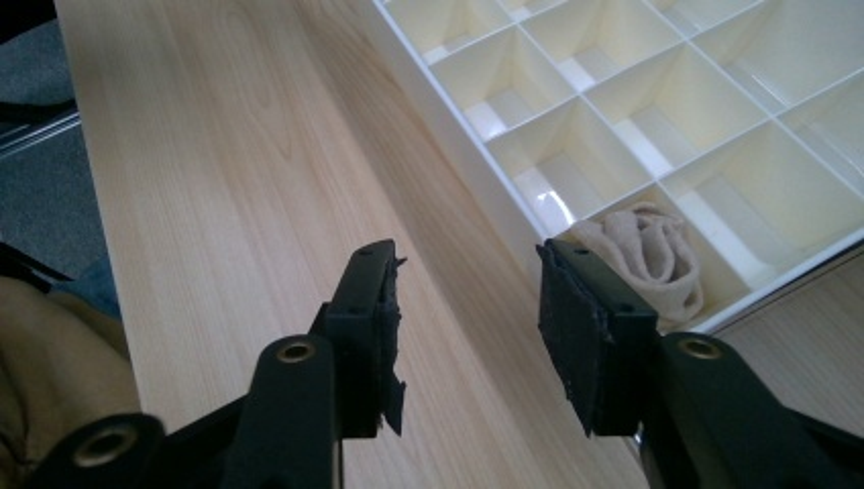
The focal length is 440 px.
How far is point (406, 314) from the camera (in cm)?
23.6
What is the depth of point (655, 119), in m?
0.259
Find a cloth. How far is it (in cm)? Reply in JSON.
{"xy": [636, 239], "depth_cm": 18.4}
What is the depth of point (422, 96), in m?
0.233
